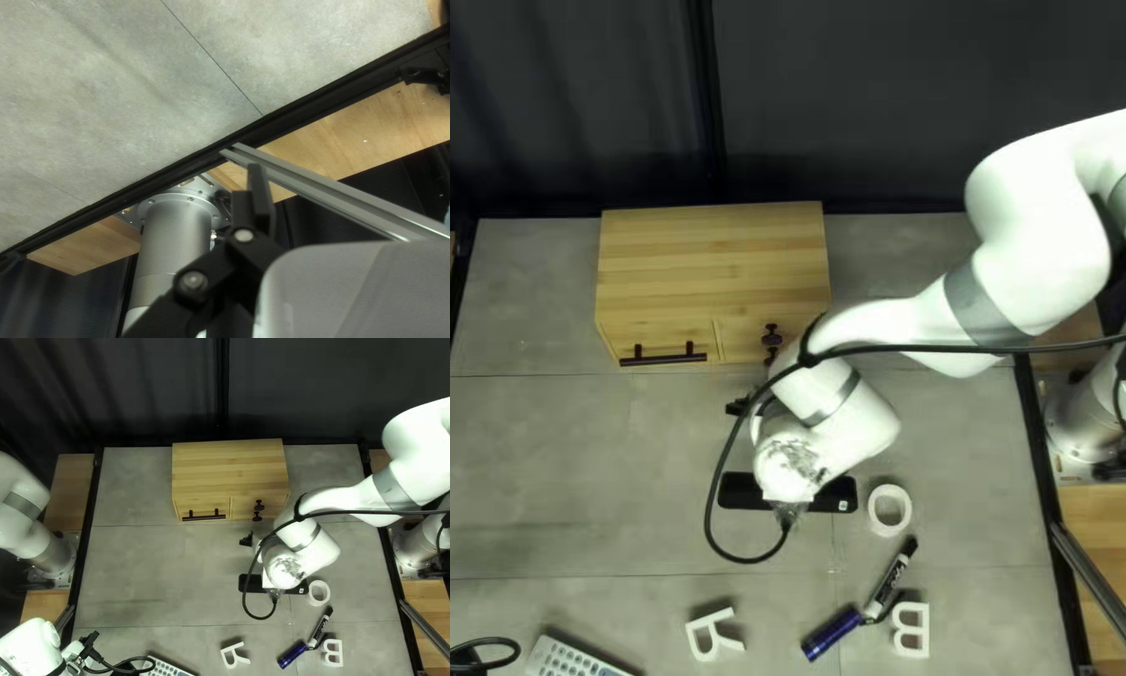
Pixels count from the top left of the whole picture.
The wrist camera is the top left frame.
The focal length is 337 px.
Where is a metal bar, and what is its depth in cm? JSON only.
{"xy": [323, 190], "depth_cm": 26.5}
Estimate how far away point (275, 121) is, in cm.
34.2
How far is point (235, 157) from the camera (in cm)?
35.1
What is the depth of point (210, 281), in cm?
10.2
